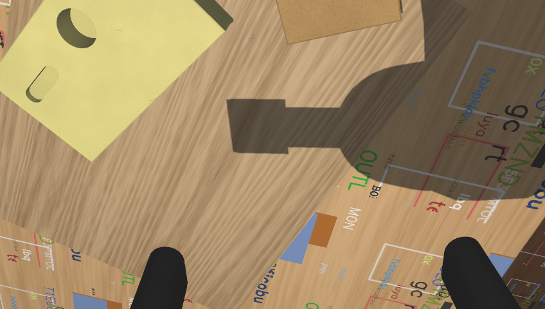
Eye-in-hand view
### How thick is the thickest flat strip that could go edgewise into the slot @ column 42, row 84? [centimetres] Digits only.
1.0

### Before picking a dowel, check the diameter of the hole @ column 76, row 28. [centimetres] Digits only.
2.2

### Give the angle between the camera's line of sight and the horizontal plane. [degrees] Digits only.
55

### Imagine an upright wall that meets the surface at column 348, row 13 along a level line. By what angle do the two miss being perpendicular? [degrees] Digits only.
0

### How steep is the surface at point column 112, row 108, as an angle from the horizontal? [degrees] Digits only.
0

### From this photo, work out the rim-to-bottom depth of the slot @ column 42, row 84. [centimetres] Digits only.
0.4

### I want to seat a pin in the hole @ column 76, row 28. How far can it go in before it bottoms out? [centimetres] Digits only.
1.5

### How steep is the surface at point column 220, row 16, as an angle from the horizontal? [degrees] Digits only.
90

